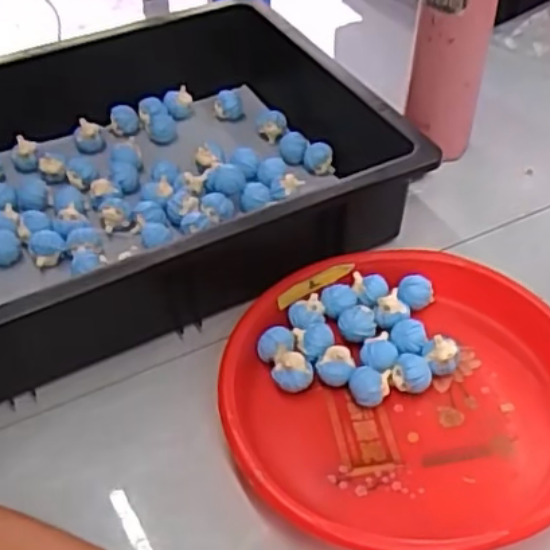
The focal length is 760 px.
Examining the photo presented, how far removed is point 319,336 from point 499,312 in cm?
13.7

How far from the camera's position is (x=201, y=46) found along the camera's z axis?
75.0 cm

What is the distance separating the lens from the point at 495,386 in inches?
20.99

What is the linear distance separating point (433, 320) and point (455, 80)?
0.224 meters

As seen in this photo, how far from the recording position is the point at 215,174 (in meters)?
0.655

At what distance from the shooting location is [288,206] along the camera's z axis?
545mm

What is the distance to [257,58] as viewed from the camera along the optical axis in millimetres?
760

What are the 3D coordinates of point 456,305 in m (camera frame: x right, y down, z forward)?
(0.140, 0.024, 0.575)

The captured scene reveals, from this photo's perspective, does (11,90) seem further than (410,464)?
Yes

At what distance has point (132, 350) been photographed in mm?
565

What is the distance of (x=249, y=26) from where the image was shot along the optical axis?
743 mm

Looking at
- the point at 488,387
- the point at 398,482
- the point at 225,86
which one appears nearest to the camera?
the point at 398,482

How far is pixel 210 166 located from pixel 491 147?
0.277 metres

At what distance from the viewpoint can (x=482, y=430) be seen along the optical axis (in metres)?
0.506

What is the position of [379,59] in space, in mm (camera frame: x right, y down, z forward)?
(134, -268, 971)

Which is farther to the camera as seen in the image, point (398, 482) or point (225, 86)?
point (225, 86)

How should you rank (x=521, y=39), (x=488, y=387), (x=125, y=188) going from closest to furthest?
1. (x=488, y=387)
2. (x=125, y=188)
3. (x=521, y=39)

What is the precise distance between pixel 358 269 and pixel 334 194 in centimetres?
6.8

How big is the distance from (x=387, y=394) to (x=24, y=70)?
0.433m

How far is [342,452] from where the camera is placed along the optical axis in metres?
0.497

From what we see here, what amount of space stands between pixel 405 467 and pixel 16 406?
272 millimetres

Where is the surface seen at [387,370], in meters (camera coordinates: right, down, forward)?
(0.080, 0.067, 0.522)
